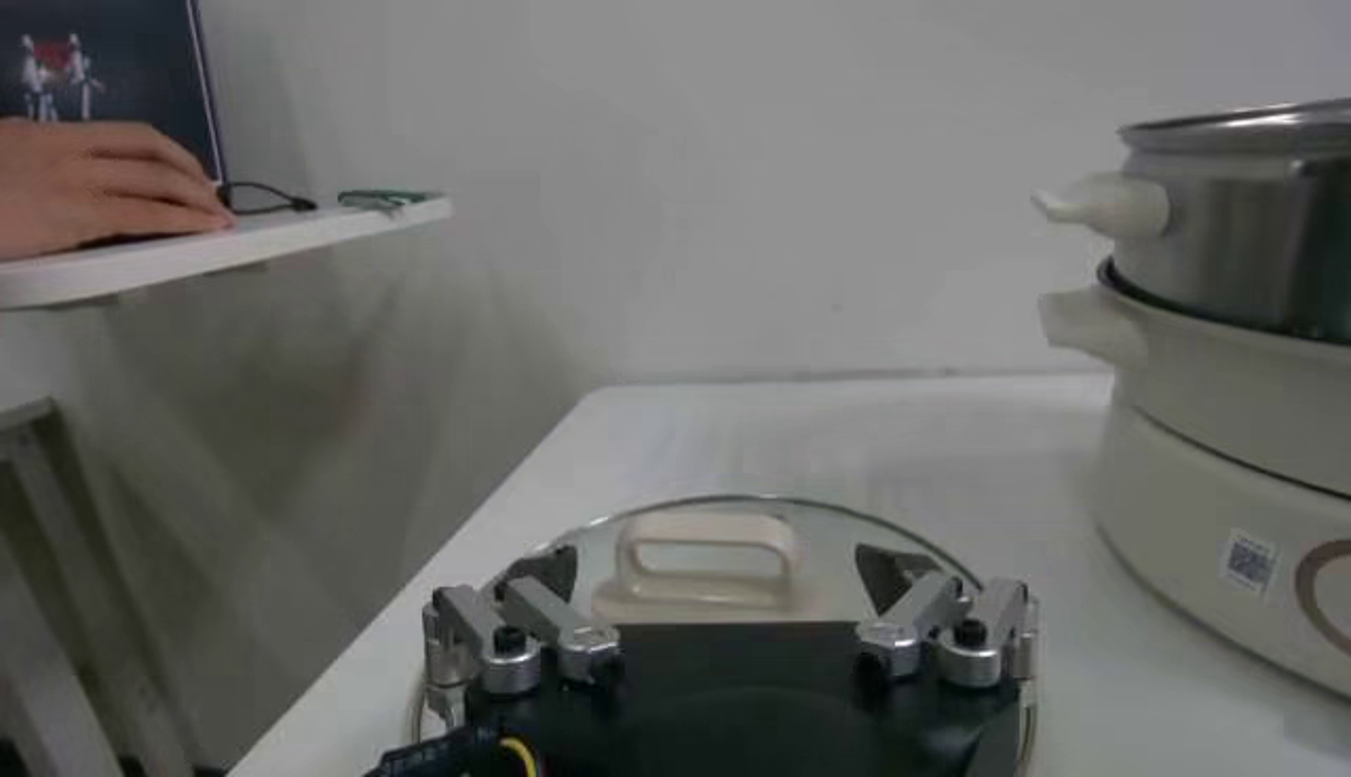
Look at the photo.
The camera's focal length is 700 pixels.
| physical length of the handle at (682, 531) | 0.084 m. |
